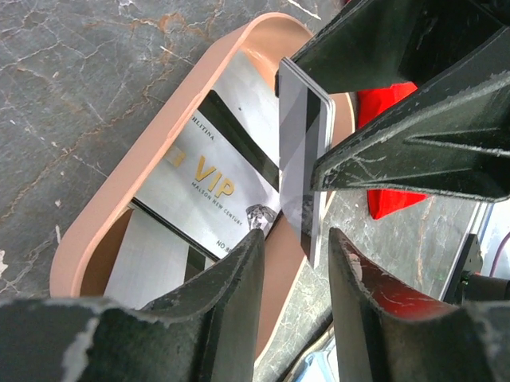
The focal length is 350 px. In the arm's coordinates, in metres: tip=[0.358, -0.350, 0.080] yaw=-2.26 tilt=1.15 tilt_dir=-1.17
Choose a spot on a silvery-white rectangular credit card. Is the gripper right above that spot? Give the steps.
Silvery-white rectangular credit card: pixel (304, 103)
Going straight down, the gripper lands at: (224, 231)
Offset right in the image: about -0.013 m (measured parallel to the ground, though from here the point appears right of the landing spot)
Offset up in the image: about 0.052 m
Image right, in the arm's axes = (cos(yaw), sin(yaw)) = (cos(-2.26), sin(-2.26)) = (-0.636, -0.772)
Image up, in the arm's axes = (-sin(yaw), cos(yaw)) = (0.772, -0.636)
Move = offset right * image right + offset up * image up = -0.013 * (-0.636, -0.772) + 0.052 * (0.772, -0.636) = (0.048, -0.023) m
New position = tip + move = (0.358, -0.350) + (0.048, -0.023) = (0.406, -0.373) m
Length of the move = sqrt(0.048^2 + (-0.023)^2) = 0.053 m
Lined up (within 0.02 m)? 0.053 >= 0.02, so no
